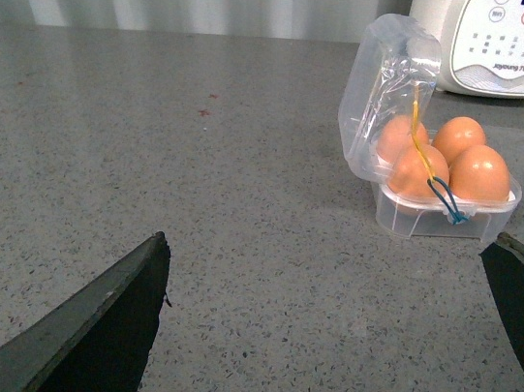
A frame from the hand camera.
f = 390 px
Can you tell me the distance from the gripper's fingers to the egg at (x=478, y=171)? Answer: 193 mm
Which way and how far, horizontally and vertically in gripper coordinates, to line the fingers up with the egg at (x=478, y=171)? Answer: right by 115 mm, down by 62 mm
